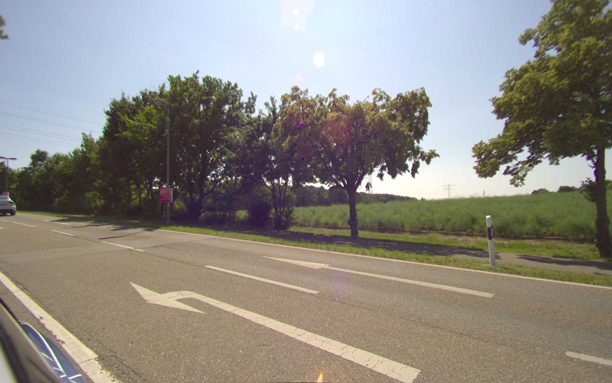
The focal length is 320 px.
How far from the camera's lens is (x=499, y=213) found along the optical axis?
1938cm

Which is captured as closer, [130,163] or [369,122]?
[369,122]

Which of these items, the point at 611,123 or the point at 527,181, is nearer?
the point at 611,123

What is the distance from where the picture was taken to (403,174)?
43.7 feet

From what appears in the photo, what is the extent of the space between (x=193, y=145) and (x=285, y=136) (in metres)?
10.1

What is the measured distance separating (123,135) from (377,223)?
784 inches

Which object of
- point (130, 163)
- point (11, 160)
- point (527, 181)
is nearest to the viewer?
point (527, 181)

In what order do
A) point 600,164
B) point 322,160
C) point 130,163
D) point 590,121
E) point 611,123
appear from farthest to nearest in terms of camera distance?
1. point 130,163
2. point 322,160
3. point 600,164
4. point 611,123
5. point 590,121

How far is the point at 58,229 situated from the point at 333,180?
13688 millimetres

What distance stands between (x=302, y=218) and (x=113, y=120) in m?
17.7

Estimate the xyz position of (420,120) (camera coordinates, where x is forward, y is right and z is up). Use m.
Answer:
(15.00, 5.62, 3.19)

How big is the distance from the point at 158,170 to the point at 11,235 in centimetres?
860

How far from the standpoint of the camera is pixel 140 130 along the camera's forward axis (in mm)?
21524

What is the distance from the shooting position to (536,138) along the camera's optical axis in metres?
10.9

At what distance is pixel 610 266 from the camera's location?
8.12m

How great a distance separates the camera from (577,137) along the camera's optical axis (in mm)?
7812

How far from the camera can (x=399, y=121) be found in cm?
1566

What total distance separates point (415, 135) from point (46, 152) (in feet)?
197

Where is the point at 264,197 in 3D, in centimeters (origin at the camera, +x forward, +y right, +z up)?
(2377, -272, -51)

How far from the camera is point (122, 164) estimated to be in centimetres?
2557

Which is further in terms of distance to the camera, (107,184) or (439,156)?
(107,184)

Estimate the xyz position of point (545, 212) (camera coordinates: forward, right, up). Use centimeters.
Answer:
(1780, 1364, -121)

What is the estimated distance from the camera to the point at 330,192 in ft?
51.5
